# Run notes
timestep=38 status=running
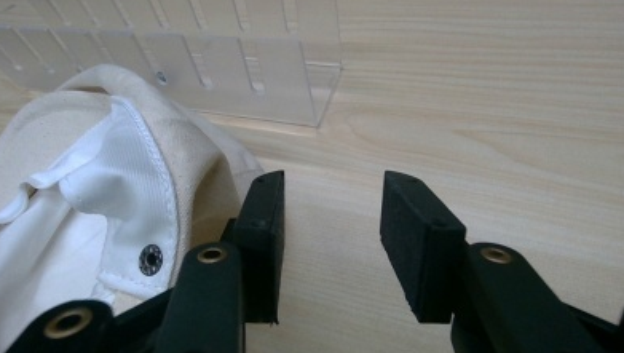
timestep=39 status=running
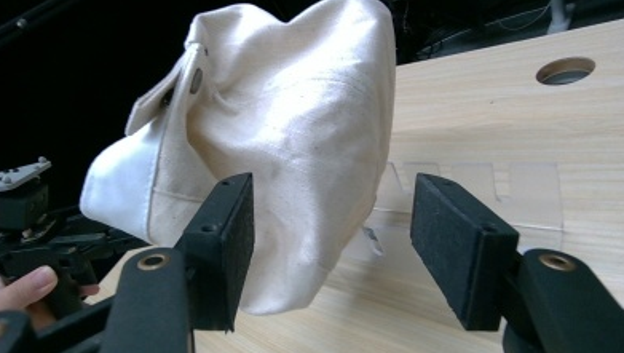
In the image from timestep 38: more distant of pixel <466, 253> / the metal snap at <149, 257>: The metal snap at <149, 257>
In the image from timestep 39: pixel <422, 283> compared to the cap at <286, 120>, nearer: The cap at <286, 120>
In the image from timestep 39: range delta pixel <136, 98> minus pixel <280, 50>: 975 mm
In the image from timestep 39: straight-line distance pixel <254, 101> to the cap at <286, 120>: 28 mm
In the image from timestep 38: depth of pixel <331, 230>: 191 mm
